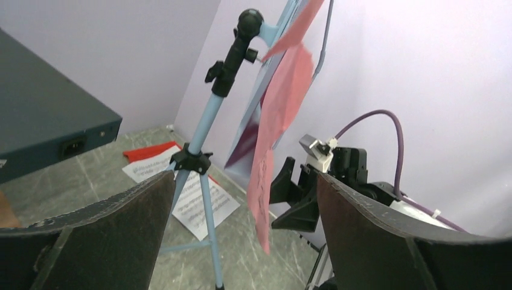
Side of the tripod leg seen at column 205, row 183 with respect to the end effector: left or right? Answer: Left
How far past the fingertips, in the pointing direction, is the tripod leg seen at column 205, row 183? Roughly is fine. Answer: 142 mm
